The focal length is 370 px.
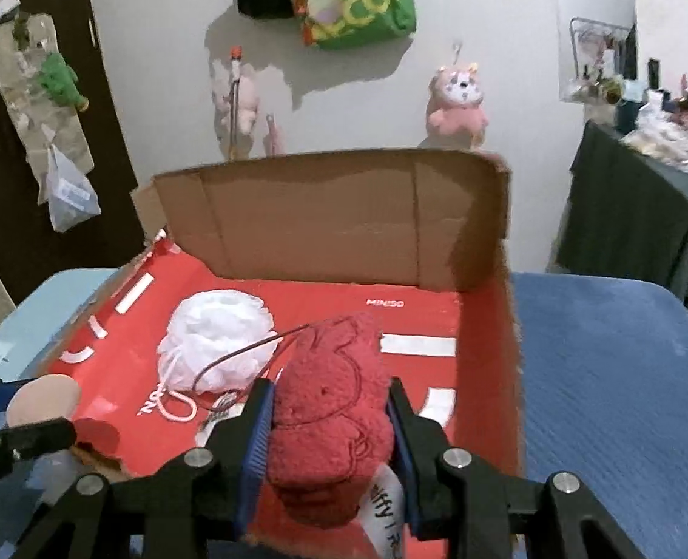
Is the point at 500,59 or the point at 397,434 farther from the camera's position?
the point at 500,59

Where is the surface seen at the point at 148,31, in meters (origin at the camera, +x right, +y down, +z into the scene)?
(-0.747, -0.987, 1.070)

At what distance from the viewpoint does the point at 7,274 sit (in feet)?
2.93

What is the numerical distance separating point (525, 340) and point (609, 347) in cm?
8.4

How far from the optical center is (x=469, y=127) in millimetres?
997

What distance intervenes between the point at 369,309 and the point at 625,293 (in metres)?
0.28

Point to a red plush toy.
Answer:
[331,407]

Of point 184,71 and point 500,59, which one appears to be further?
point 184,71

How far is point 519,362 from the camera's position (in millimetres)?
178

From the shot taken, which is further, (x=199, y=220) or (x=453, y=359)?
(x=199, y=220)

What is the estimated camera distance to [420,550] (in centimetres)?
16.3

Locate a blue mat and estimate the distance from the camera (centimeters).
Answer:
(628,389), 22.6 centimeters

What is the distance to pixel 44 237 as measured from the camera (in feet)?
3.44

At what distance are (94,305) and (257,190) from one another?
0.19m

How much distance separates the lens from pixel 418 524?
0.207 feet

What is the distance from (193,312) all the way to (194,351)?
0.03 metres

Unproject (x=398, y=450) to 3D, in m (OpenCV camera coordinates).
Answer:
(0.014, 0.044, 0.088)

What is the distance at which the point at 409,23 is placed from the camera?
0.86 m

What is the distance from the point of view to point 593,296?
32.0 centimetres
